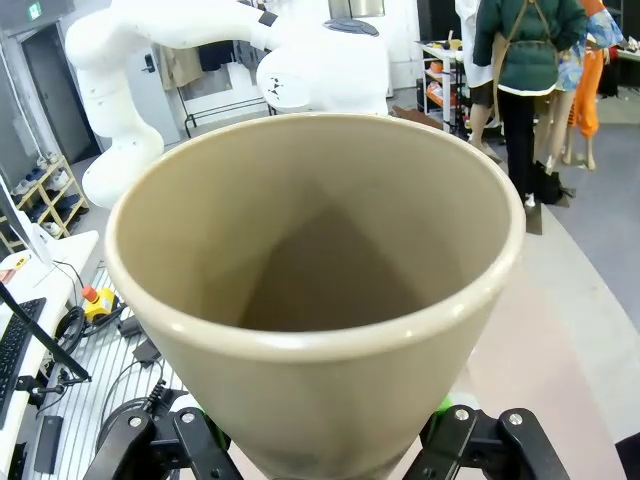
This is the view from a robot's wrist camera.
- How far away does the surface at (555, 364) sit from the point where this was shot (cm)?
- Its depth is about 44 cm.
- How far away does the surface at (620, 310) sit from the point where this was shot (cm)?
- Its depth is about 134 cm.
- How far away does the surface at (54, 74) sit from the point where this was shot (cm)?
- Its depth is about 325 cm.
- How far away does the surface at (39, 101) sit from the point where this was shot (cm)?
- Its depth is about 307 cm.
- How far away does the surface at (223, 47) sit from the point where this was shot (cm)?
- Its depth is about 312 cm.
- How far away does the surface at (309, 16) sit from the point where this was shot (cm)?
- Its depth is about 304 cm.
